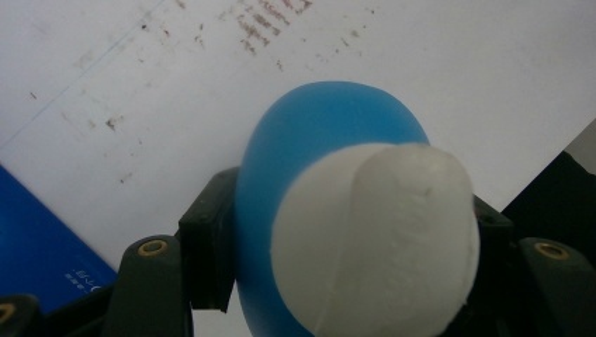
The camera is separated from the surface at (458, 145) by 24.2 centimetres.
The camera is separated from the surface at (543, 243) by 7.0 centimetres.
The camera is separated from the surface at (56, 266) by 21.0 centimetres.
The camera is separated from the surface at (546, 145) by 24.7 centimetres.
